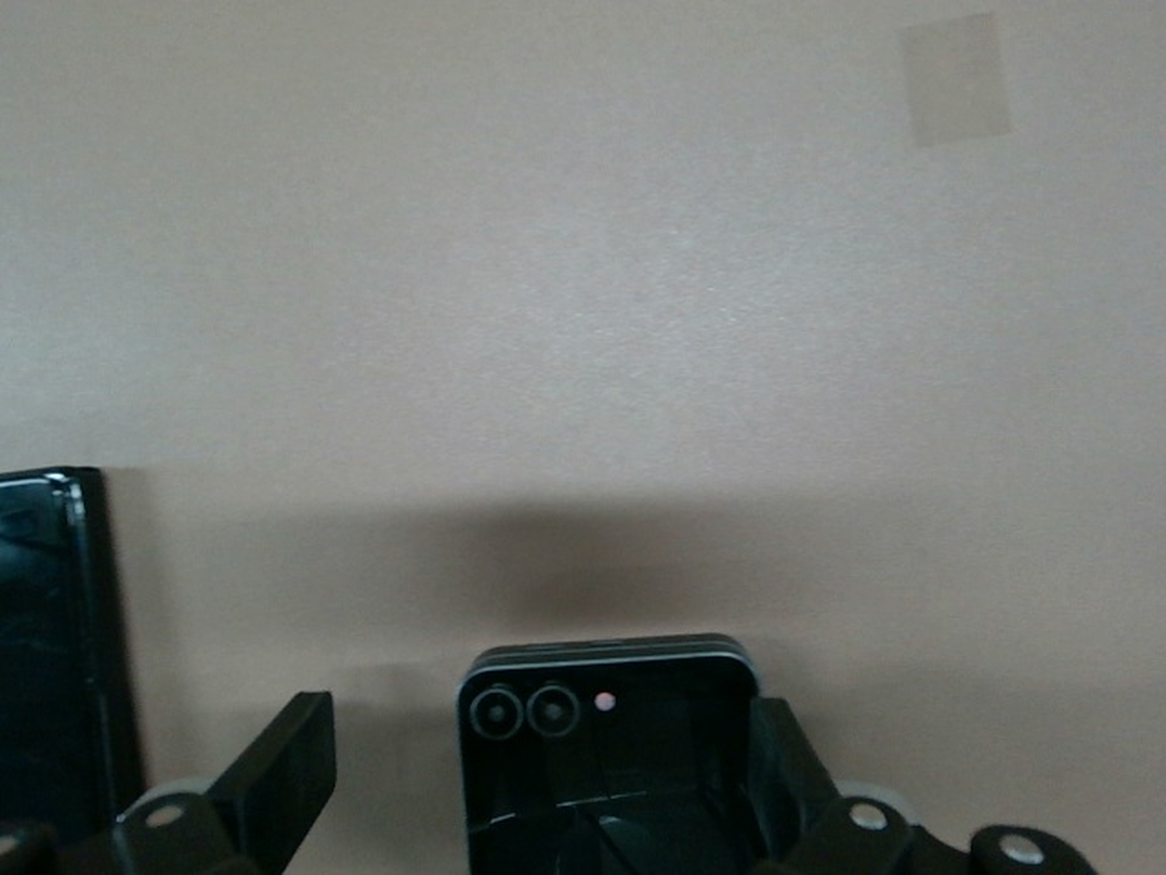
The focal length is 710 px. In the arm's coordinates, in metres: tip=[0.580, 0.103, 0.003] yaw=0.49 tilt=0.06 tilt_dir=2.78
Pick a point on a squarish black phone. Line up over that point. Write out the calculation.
Squarish black phone: at (609, 739)
Where the gripper would land: (544, 712)
Gap right in the image ≈ 0.015 m
Gap up in the image ≈ -0.007 m
Image right, in the arm's axes = (cos(yaw), sin(yaw)) = (cos(0.49), sin(0.49)) = (0.882, 0.471)
Image up, in the arm's axes = (-sin(yaw), cos(yaw)) = (-0.471, 0.882)
Move = gap right × image right + gap up × image up = 0.015 × (0.882, 0.471) + (-0.007) × (-0.471, 0.882) = (0.017, 0.001) m
New position = tip + move = (0.580, 0.103) + (0.017, 0.001) = (0.597, 0.104) m
Distance to move = √(0.017² + 0.001²) = 0.017 m
Lined up before the move (within 0.02 m)? 0.017 < 0.02, so yes
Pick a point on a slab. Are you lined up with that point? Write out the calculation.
Slab: at (48, 638)
Where the gripper would land: (544, 712)
Gap right in the image ≈ -0.121 m
Gap up in the image ≈ 0.018 m
Image right, in the arm's axes = (cos(yaw), sin(yaw)) = (cos(0.49), sin(0.49)) = (0.882, 0.471)
Image up, in the arm's axes = (-sin(yaw), cos(yaw)) = (-0.471, 0.882)
Move = gap right × image right + gap up × image up = -0.121 × (0.882, 0.471) + 0.018 × (-0.471, 0.882) = (-0.115, -0.041) m
New position = tip + move = (0.580, 0.103) + (-0.115, -0.041) = (0.465, 0.062) m
Distance to move = √((-0.115)² + (-0.041)²) = 0.122 m
Lined up (within 0.02 m)? 0.122 ≥ 0.02, so no
